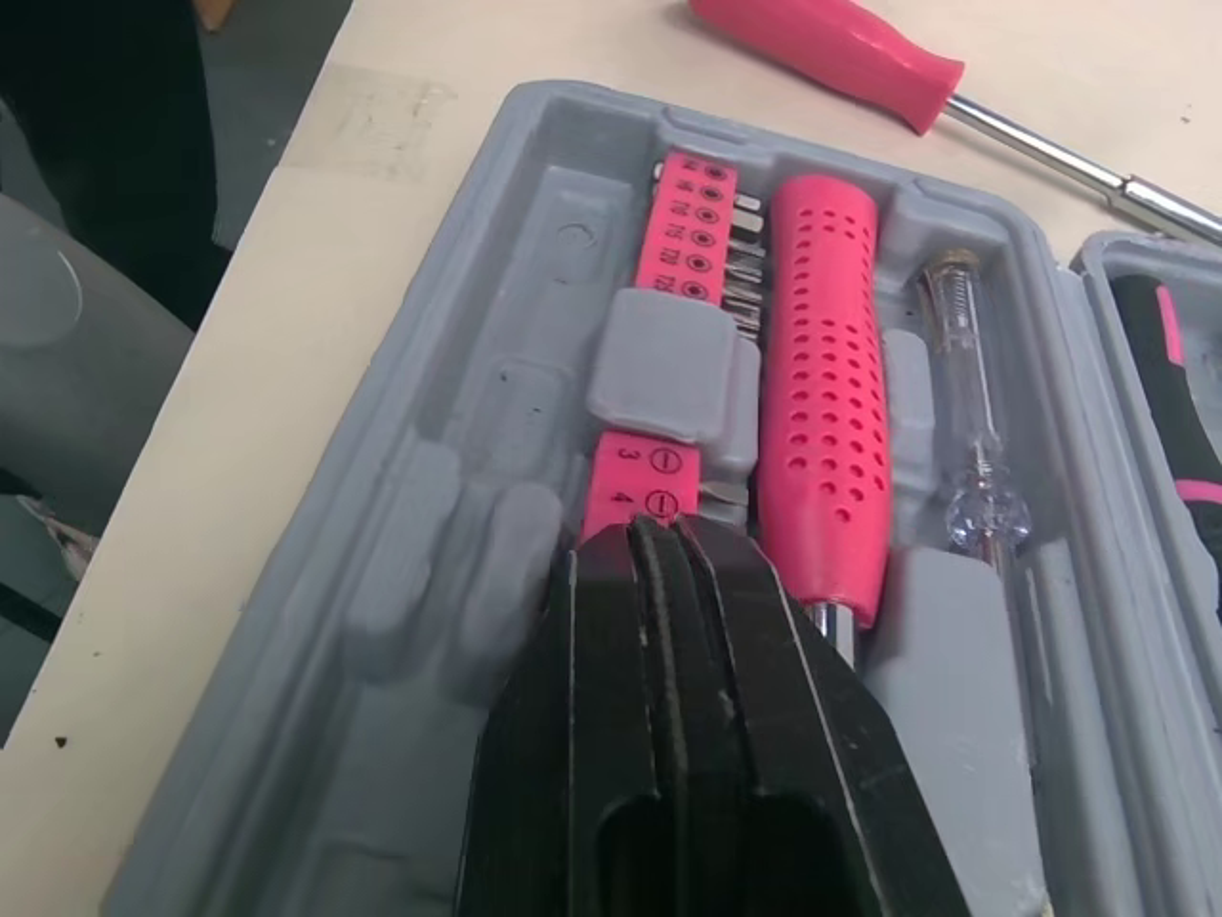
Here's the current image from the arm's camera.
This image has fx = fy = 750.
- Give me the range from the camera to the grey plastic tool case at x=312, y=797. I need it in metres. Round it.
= 0.09
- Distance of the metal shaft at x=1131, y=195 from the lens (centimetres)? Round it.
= 20
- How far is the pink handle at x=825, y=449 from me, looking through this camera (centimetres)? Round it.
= 12
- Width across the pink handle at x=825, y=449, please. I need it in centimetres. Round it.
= 2
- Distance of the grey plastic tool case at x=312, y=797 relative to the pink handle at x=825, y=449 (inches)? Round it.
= 3
